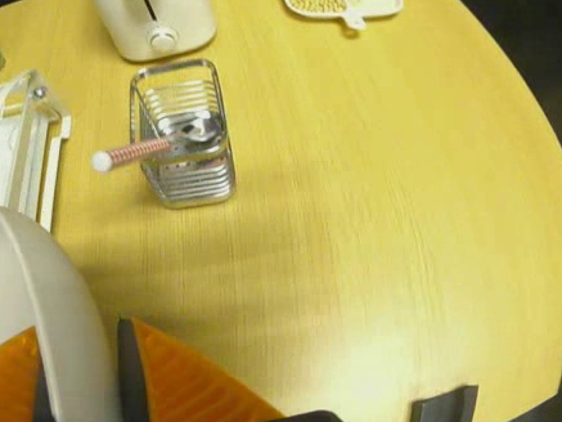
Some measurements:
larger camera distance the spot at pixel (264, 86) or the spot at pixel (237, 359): The spot at pixel (264, 86).
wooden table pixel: (392, 218)
